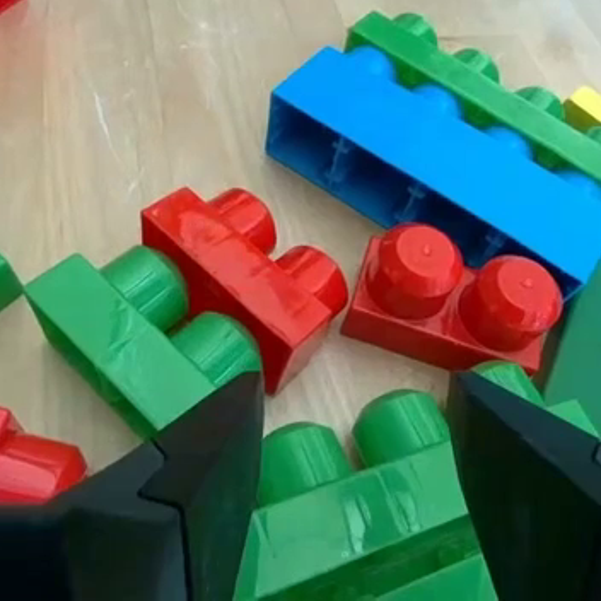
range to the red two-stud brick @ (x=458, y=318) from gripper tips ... 3.1 inches
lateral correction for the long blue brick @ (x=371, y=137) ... Right: 0.5 inches
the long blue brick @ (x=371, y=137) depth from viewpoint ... 7.7 inches
